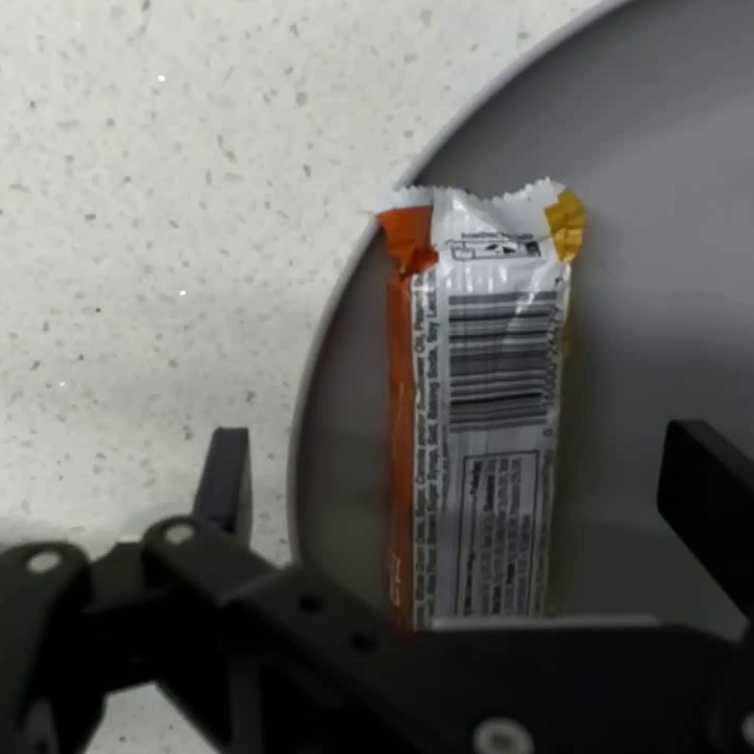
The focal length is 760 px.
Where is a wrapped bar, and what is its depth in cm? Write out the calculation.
Location: (489, 419)
Edge pixels: (387, 406), (559, 401)
Size in pixels = sqrt((559 - 387)^2 + (406 - 401)^2) = 172 px
True size ≈ 4.0 cm
Depth = focal length * true size / size in pixels = 760 * 4.0 / 172 = 17.7 cm
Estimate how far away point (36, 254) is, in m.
0.20
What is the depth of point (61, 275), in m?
0.20
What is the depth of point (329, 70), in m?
0.18
